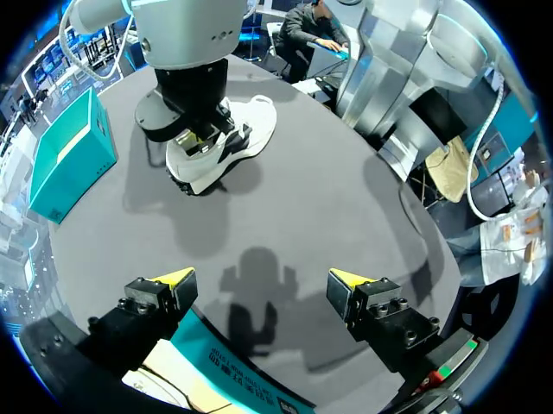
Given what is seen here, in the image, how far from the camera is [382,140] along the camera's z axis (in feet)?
2.775

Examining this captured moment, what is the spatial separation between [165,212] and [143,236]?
0.072 metres

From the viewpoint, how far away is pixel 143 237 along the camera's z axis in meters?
0.300

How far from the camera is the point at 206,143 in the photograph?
27.9 cm

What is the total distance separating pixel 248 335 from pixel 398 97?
0.948 m

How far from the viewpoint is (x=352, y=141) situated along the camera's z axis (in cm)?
46.7

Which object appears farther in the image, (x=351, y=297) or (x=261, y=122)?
(x=261, y=122)

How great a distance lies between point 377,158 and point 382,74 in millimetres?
384

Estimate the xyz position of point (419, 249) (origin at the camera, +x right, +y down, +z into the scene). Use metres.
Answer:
(0.409, 0.119, 0.370)

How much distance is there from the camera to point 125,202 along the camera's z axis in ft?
1.048

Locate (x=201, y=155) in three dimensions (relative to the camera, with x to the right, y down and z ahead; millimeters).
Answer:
(-117, -86, 285)

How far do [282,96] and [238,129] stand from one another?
28.7 centimetres

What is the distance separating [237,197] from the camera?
14.16 inches

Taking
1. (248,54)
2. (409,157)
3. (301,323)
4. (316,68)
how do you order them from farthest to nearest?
(248,54)
(316,68)
(409,157)
(301,323)

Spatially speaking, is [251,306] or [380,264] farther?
[380,264]

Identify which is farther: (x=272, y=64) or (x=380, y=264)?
(x=272, y=64)

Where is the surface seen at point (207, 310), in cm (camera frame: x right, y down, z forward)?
(-11.2, 18.4, 27.3)

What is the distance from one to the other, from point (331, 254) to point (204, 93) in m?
0.341

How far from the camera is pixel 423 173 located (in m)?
1.321

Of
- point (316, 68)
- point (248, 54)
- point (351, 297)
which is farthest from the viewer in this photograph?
point (248, 54)

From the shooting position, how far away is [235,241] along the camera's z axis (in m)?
0.327

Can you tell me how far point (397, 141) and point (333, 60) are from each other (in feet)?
2.195

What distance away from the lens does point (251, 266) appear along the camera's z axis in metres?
0.315
